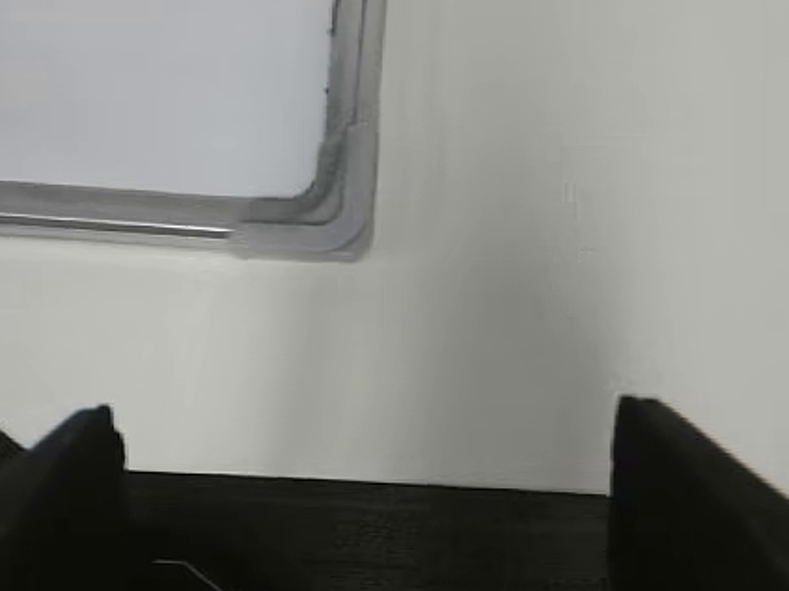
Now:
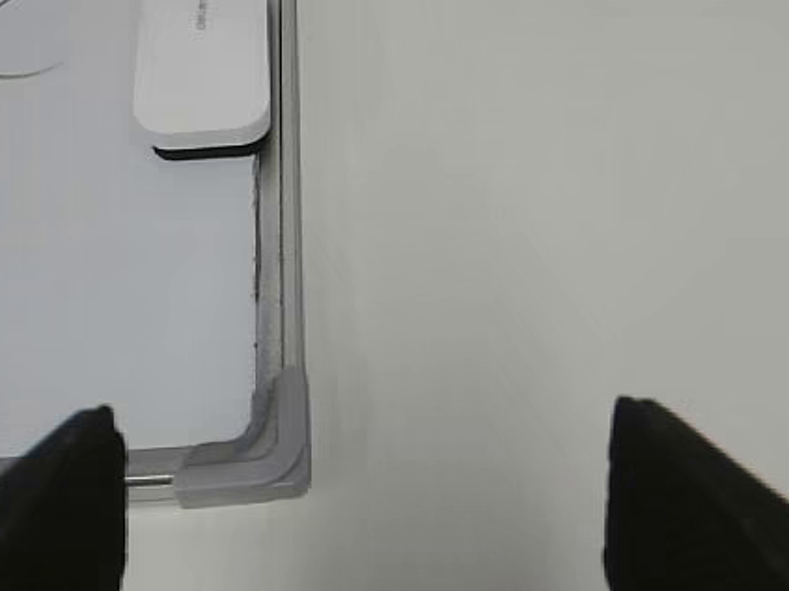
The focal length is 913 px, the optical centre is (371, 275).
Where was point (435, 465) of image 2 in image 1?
[505, 249]
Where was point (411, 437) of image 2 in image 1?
[483, 215]
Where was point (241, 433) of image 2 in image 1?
[303, 190]
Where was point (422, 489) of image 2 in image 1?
[487, 273]
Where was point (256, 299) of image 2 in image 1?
[332, 35]
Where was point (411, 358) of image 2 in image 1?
[496, 125]
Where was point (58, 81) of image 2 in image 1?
out of view
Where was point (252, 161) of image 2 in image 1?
out of view
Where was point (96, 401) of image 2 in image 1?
[150, 132]
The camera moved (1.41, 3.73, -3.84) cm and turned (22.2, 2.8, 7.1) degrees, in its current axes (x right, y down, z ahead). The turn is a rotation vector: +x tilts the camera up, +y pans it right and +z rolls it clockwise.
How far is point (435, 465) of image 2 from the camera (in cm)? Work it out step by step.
Same point in image 1: (505, 249)
Lens distortion: small
With the camera's turn undone = (505, 249) rotated by (-22.2, -2.8, -7.1) degrees = (485, 601)
Parallax in y = 601 - 465 = 136 px
Pixels from centre = 601 - 275 = 326 px
Depth = (focal length * move down - pixels from centre * move ahead) / parallax = (913 * 3.73 - 326 * (-3.84)) / 136 = (3405.49 - (-1251.84)) / 136 = 4657.33 / 136 = 34.2 cm
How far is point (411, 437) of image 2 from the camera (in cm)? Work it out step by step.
Same point in image 1: (483, 215)
Lens distortion: small
With the camera's turn undone = (483, 215) rotated by (-22.2, -2.8, -7.1) degrees = (456, 566)
Parallax in y = 566 - 437 = 129 px
Pixels from centre = 566 - 275 = 291 px
Depth = (focal length * move down - pixels from centre * move ahead) / parallax = (913 * 3.73 - 291 * (-3.84)) / 129 = (3405.49 - (-1117.44)) / 129 = 4522.93 / 129 = 35.1 cm
